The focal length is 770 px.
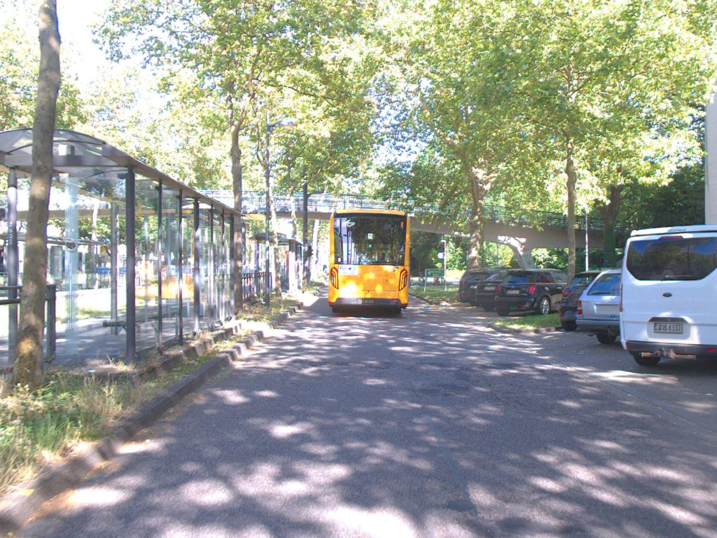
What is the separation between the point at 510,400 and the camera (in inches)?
364

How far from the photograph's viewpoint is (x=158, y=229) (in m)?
10.8

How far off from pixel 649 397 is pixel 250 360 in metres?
6.35

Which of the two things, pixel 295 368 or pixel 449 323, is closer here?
pixel 295 368

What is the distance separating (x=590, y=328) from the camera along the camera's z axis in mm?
14879

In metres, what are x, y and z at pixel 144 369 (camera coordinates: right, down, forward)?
(-2.62, 1.18, 9.49)

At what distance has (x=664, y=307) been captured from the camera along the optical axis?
36.0ft

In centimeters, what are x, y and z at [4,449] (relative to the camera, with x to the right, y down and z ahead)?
(-241, 117, 531)

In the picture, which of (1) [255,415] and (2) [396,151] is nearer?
(1) [255,415]

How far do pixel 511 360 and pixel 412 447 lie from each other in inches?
270

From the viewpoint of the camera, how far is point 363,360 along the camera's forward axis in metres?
13.1

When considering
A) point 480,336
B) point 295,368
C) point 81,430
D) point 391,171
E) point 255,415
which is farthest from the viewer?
point 391,171

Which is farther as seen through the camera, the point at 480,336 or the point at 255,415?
the point at 480,336

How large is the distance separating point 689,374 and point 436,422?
5.16 meters

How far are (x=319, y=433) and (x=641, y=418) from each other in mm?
3421

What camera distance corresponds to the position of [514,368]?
39.8 feet

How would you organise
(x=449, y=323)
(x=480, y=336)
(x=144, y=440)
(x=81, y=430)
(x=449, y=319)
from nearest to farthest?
1. (x=81, y=430)
2. (x=144, y=440)
3. (x=480, y=336)
4. (x=449, y=323)
5. (x=449, y=319)

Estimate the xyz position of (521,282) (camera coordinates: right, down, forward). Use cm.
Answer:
(510, 40, 2391)

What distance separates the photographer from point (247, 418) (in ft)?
26.2

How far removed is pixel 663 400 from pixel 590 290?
6.06 metres

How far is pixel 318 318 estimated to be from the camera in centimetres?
2355

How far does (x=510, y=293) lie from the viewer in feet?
78.2

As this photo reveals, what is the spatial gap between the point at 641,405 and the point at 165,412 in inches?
211
